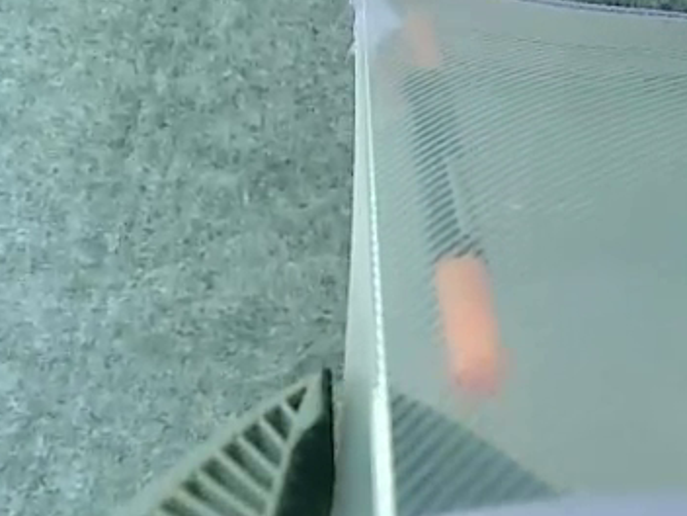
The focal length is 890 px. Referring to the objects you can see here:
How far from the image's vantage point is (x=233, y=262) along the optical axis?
24.1 cm

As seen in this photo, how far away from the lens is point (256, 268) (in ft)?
0.79

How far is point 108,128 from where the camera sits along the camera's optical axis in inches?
9.23

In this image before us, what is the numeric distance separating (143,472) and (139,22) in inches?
4.80

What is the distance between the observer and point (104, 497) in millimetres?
254

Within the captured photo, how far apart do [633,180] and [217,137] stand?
11.0 cm

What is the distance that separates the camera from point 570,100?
0.640ft

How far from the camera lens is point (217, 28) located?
0.23 meters

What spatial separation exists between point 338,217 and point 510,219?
0.272ft

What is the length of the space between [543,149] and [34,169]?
0.438 ft

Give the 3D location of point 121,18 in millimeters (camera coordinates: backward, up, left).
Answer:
(-228, 61, 56)

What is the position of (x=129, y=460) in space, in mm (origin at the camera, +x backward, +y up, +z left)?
(-252, -56, 59)

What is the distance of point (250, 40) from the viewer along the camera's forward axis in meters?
0.23

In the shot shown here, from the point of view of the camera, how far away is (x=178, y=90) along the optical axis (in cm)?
23.3

